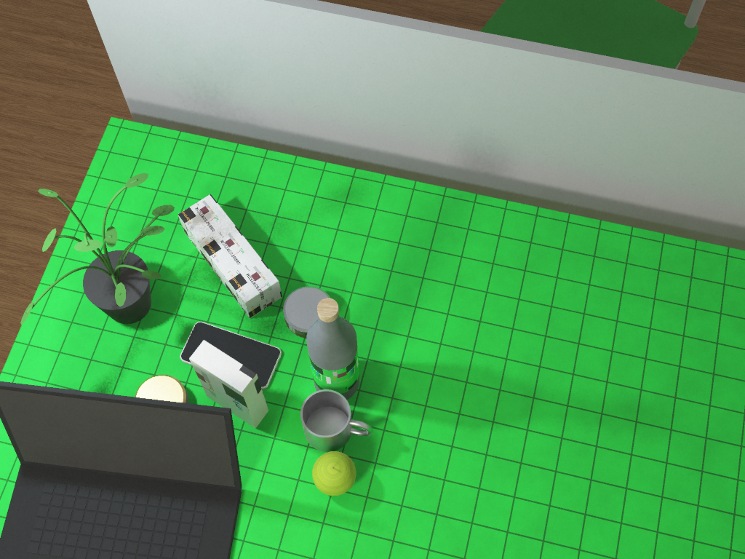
How far would I have to move to get from the bottle at (333, 351) to the can at (303, 308) in a straight line? Round it. Write numbers in words.
twenty-three centimetres
How far would I have to move to get from pixel (61, 374) to the laptop at (118, 477) in a straight line? Round it. Write numbers in words.
twenty-one centimetres
How far would I have to move to get from the box at (230, 255) to pixel (288, 136) in a straight line? Round it. Write numbers in words.
thirty-six centimetres
